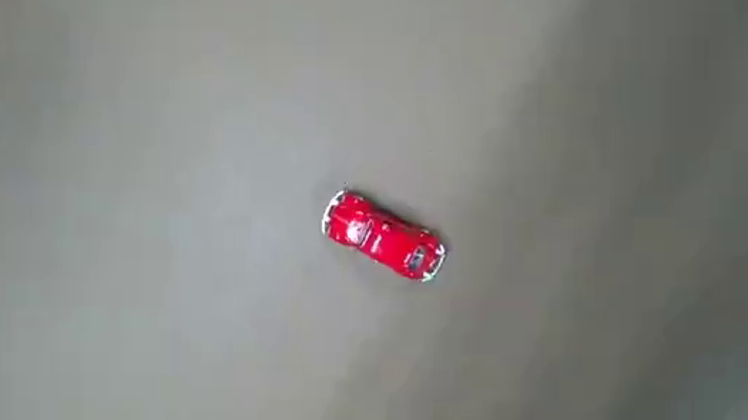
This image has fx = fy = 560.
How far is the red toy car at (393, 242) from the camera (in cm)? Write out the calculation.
Actual span ≈ 11.9 cm
Edge pixels: (326, 207), (440, 266)
Apparent span = √((440 - 326)² + (266 - 207)²) = 128 px
Distance from the camera = focal length · actual span / apparent span = 560 · 11.9 / 128 = 52.1 cm
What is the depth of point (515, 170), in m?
0.507
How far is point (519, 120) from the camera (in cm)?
49.6
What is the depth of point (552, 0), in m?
0.472
